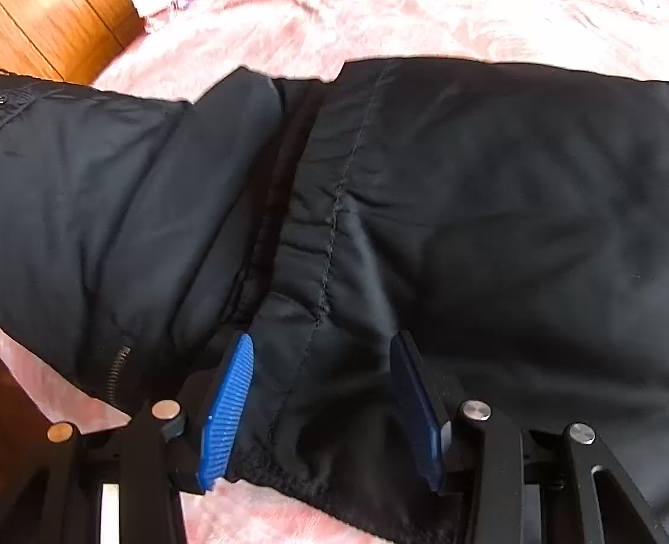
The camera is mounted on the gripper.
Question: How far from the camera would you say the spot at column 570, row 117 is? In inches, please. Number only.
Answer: 4.5

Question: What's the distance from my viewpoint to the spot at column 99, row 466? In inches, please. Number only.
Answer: 2.4

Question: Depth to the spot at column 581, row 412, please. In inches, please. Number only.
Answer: 3.8

